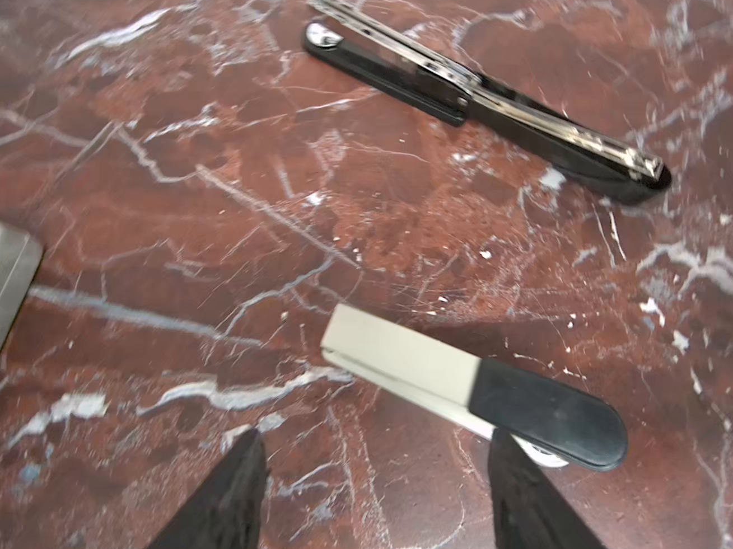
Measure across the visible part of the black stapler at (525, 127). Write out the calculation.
True size ≈ 28.3 cm
Opposite edges: (314, 21), (659, 194)
Apparent size = √((659 − 314)² + (194 − 21)²) = 386 px
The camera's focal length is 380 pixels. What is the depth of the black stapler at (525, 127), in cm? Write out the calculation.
Depth = focal length × true size / apparent size = 380 × 28.3 / 386 = 27.9 cm
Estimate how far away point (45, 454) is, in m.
0.215
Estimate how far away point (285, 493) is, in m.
0.208
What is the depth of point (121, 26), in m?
0.327
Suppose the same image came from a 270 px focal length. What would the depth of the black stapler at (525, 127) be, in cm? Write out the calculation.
Depth = focal length × true size / apparent size = 270 × 28.3 / 386 = 19.8 cm
